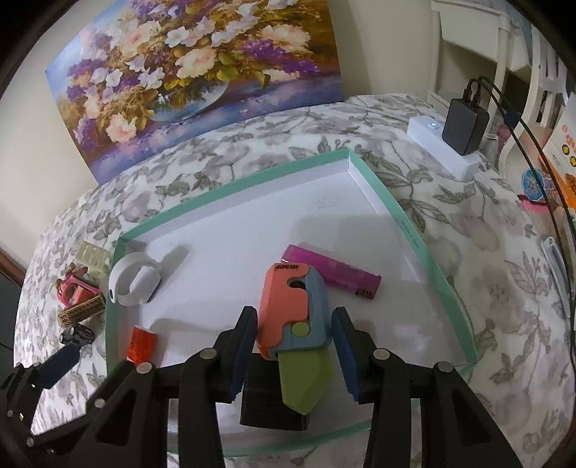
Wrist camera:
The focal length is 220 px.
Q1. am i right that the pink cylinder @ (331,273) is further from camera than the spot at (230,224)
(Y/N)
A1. N

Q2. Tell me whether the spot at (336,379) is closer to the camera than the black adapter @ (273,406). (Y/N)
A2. N

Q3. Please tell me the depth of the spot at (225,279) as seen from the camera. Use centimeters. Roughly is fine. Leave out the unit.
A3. 19

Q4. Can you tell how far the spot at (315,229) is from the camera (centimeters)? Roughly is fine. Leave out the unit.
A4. 20

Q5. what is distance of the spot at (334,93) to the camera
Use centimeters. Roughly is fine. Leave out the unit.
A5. 32

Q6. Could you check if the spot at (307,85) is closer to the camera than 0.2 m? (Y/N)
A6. N

